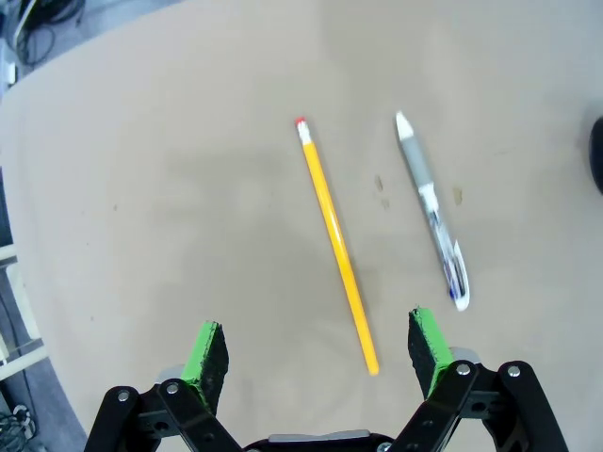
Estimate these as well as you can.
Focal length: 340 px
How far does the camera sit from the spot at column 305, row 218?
0.228m.
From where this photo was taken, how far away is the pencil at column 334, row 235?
0.224m.
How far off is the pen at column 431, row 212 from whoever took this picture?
0.217m.
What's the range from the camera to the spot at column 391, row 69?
0.215m.
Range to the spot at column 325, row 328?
0.236m.
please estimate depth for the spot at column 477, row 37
0.210m.
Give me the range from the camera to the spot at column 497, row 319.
0.234m.
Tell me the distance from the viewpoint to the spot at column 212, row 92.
0.218m.
